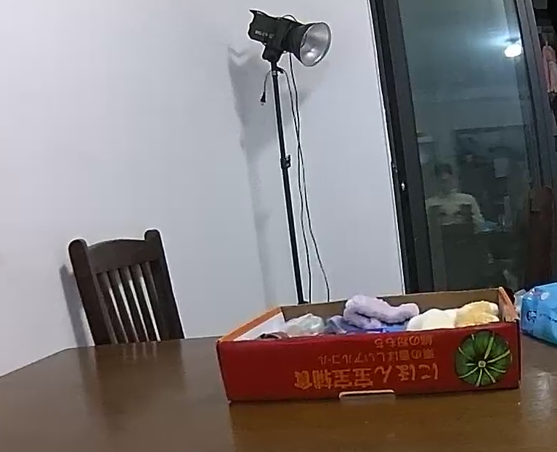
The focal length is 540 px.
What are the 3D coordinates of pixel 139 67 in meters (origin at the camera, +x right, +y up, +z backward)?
(-0.420, 0.487, -1.546)

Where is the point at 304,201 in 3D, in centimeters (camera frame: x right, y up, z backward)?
(10.2, 9.9, -216.5)

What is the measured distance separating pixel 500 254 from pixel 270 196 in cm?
98.3

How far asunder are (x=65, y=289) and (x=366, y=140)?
1.34 metres

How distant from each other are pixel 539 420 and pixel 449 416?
0.270 feet

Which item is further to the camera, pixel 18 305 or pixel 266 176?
pixel 266 176

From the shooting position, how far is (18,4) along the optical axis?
1.06 metres

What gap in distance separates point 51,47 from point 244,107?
3.738ft

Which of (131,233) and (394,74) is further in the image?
(394,74)

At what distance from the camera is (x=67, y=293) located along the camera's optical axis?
1.16 metres

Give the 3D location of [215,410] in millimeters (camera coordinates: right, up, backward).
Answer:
(-71, -195, -555)

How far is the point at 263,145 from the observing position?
7.298ft

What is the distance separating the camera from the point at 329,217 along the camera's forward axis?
214.6 cm

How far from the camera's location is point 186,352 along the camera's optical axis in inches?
34.52

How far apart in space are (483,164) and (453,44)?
1.731 feet

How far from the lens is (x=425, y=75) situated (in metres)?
2.14

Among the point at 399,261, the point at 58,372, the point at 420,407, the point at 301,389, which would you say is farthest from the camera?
the point at 399,261

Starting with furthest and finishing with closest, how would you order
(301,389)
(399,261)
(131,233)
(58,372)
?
(399,261) → (131,233) → (58,372) → (301,389)

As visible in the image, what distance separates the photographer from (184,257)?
1.69 metres

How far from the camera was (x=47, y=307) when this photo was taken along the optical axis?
108.6 centimetres

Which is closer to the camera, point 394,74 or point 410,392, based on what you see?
point 410,392

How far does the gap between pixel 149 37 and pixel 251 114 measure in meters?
0.70

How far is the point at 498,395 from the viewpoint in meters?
0.47
